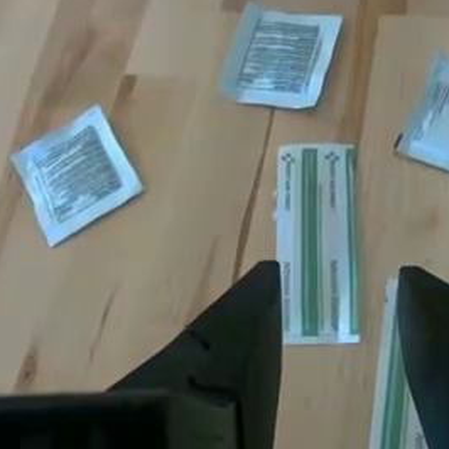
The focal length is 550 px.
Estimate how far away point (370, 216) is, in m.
0.23
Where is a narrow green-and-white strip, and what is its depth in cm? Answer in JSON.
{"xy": [319, 240], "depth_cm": 23.4}
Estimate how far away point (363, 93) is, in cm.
26.2
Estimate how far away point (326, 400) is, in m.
0.21
